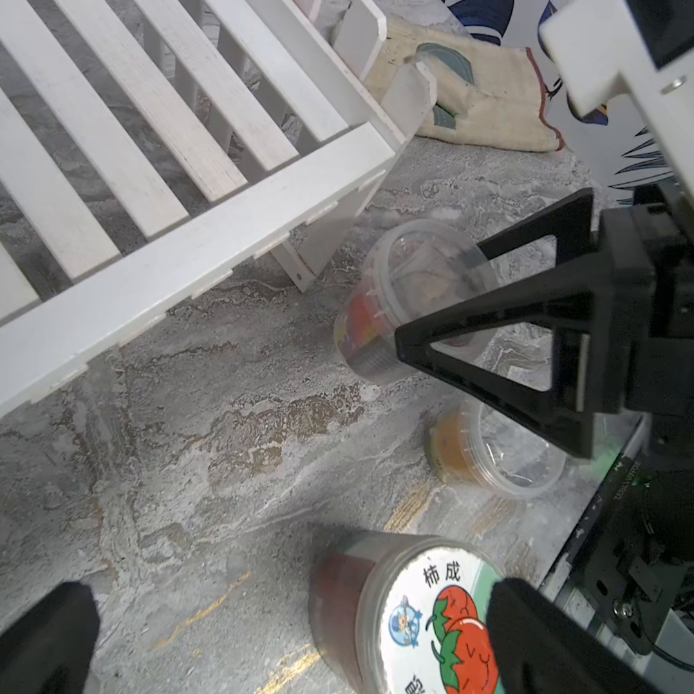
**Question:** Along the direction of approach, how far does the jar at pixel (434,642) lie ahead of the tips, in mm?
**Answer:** 59 mm

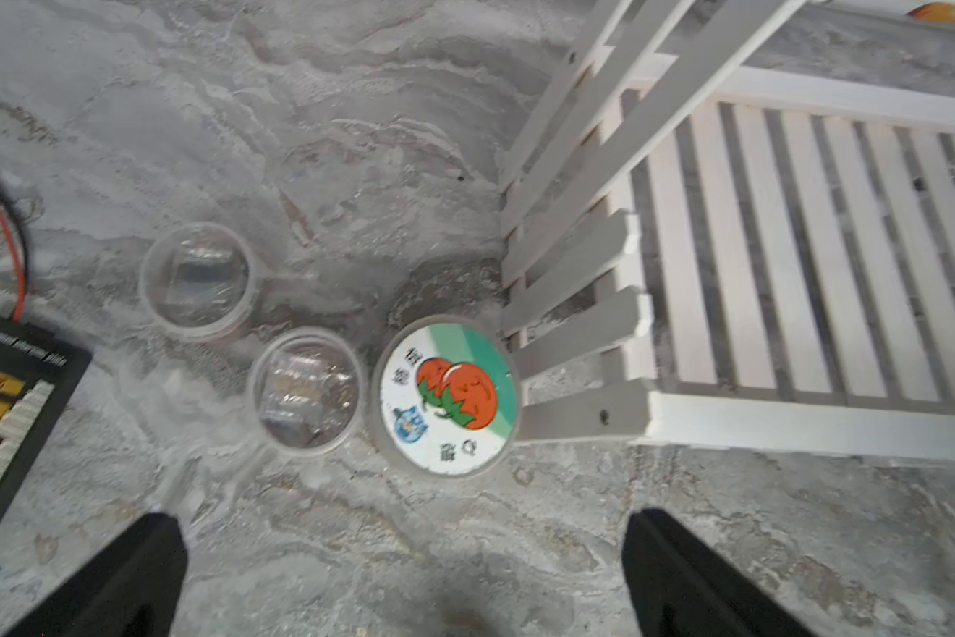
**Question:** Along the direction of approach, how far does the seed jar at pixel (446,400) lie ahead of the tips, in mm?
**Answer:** 141 mm

